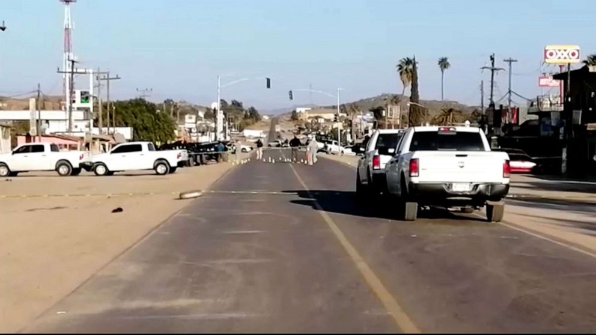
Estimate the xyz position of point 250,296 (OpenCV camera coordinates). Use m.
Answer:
(-0.56, 1.52, 10.75)

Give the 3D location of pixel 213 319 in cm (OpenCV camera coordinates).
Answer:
(-86, 155, 934)

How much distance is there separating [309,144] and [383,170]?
130 feet

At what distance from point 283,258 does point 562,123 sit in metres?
44.0

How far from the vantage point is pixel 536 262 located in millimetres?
13898

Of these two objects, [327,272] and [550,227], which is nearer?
[327,272]

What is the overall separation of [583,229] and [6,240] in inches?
472

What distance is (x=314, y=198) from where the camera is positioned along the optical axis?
28.5 meters

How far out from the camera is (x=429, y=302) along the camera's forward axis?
408 inches

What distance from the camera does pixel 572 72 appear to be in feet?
197

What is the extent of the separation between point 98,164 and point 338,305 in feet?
135

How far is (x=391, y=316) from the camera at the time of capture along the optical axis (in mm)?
9391

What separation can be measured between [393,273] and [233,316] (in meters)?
3.71

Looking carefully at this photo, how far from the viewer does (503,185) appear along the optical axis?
19.4 meters

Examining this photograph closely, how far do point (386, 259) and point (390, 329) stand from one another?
17.6 ft

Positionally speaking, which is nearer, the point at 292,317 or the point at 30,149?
the point at 292,317

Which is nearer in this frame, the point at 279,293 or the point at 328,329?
the point at 328,329

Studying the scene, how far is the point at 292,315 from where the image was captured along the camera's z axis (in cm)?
945

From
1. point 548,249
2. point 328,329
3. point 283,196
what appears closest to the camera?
point 328,329

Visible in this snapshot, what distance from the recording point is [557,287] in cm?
1163

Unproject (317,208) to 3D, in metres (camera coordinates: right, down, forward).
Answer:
(0.53, 1.09, 24.53)

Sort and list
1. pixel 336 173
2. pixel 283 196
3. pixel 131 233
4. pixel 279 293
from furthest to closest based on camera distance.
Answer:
pixel 336 173 > pixel 283 196 > pixel 131 233 > pixel 279 293

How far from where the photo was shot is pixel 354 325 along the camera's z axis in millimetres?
8859
